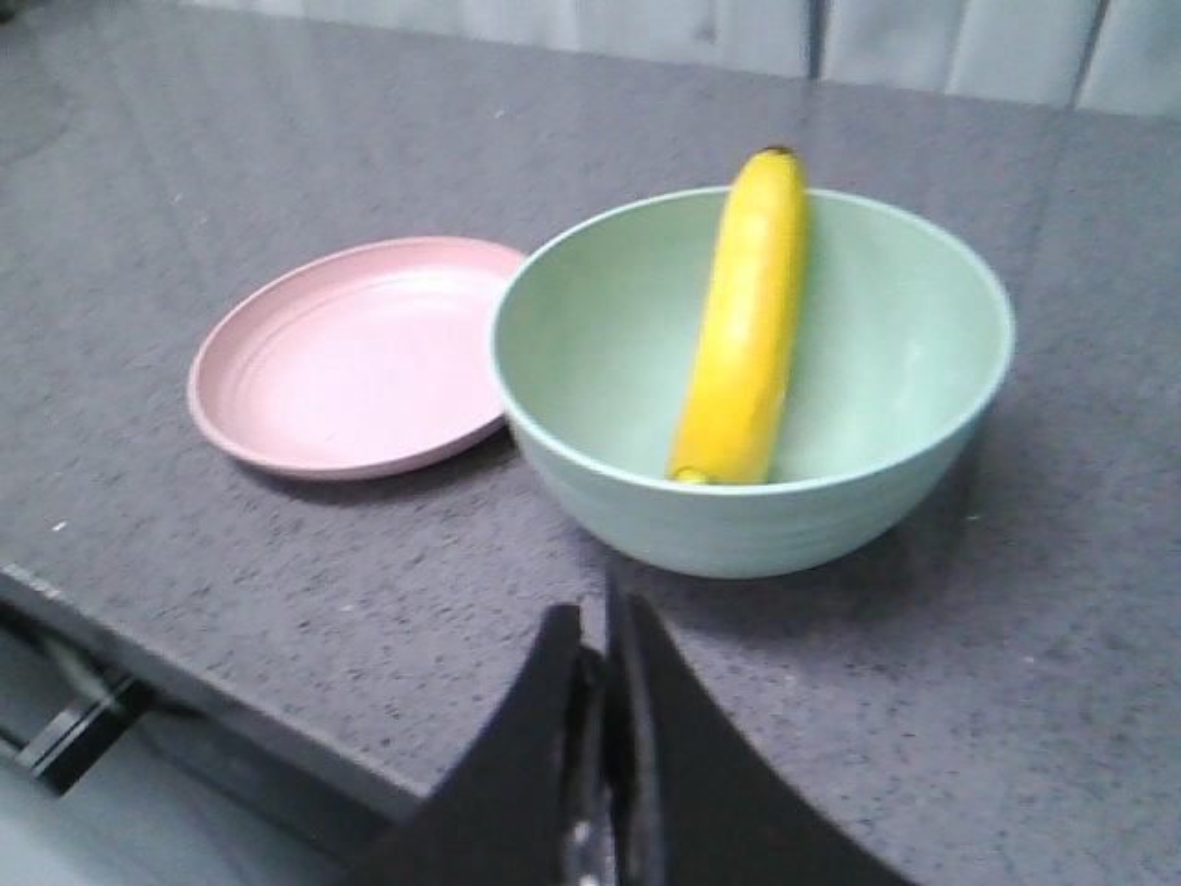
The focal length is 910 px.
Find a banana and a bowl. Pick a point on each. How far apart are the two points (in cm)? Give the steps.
Banana: at (746, 318), depth ≈ 37.4 cm
Bowl: at (903, 368), depth ≈ 39.6 cm
Difference in the image plane ≈ 7.4 cm
Depth difference = 39.6 - 37.4 = 2.2 cm
Distance = √(difference in the image plane² + depth difference²) = √(7.4² + 2.2²) = 7.7 cm
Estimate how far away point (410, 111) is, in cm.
78.1
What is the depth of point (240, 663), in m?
0.367
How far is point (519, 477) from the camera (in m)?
0.432
